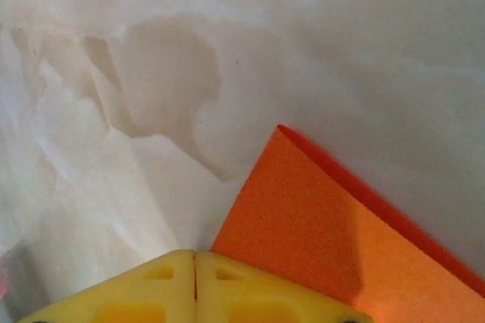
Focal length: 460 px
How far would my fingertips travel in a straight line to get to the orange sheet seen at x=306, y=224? ~1.3 in
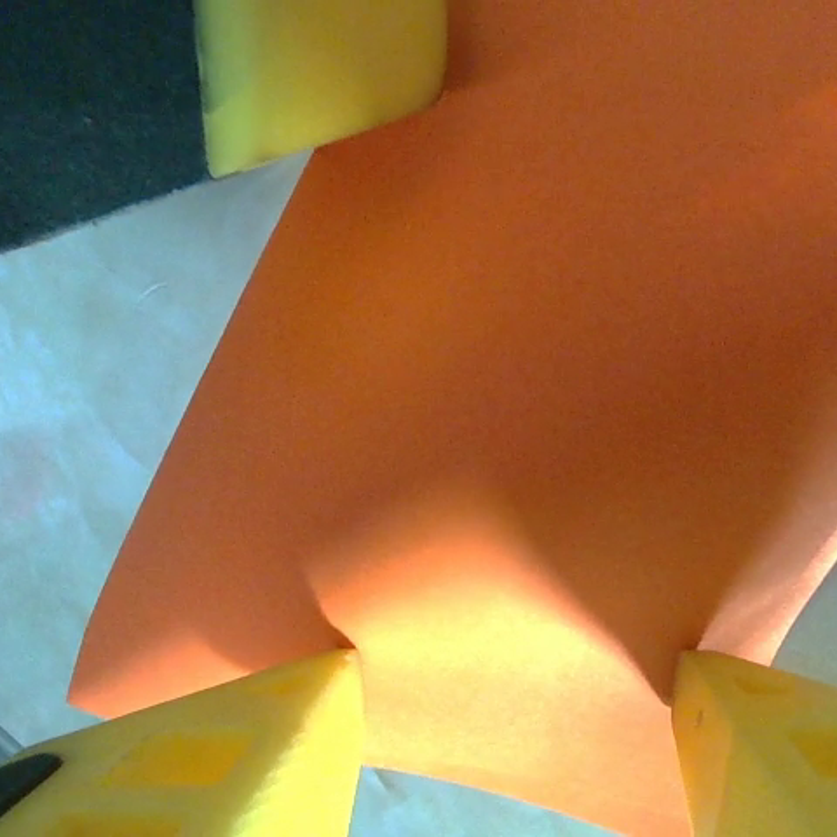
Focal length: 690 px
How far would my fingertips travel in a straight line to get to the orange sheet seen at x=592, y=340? ~1.9 in
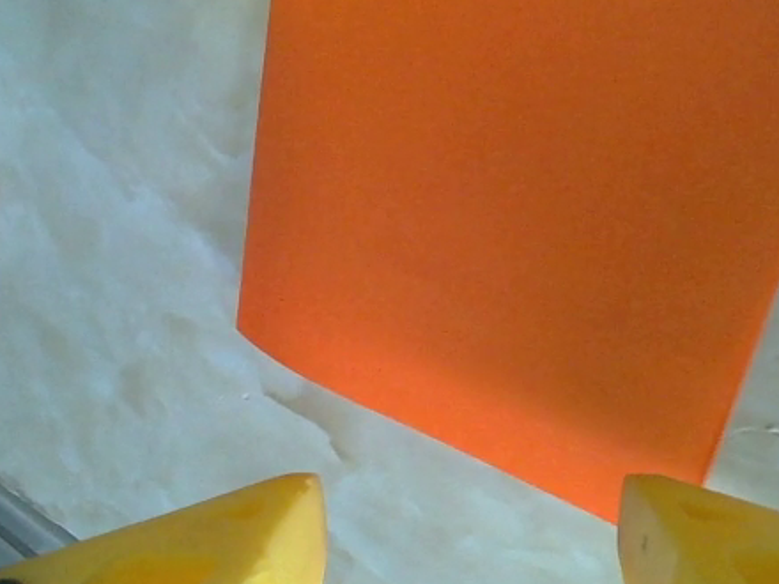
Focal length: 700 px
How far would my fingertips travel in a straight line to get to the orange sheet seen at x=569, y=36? ~2.7 in
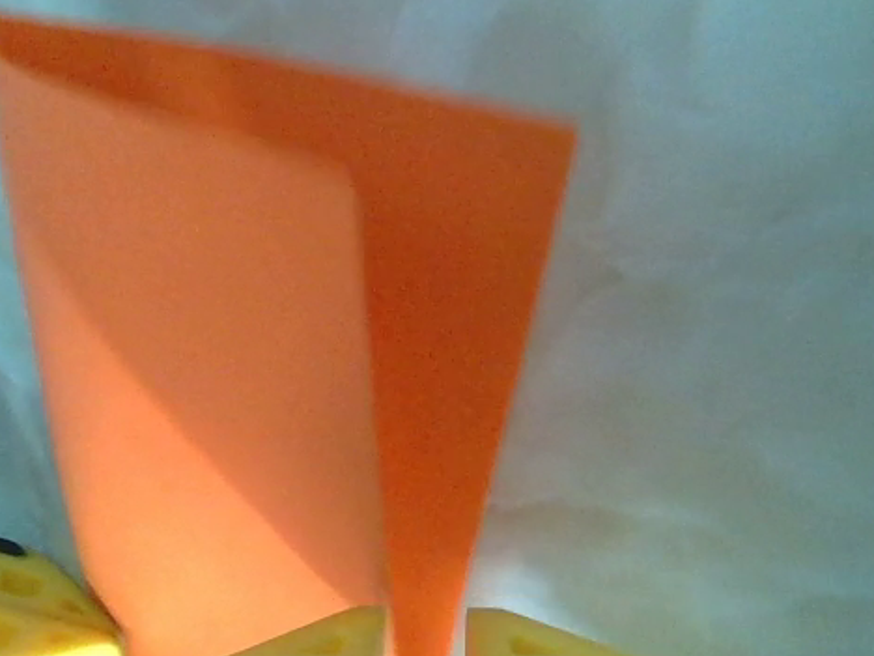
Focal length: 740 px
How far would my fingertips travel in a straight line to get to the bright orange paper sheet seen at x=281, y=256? ~2.3 in
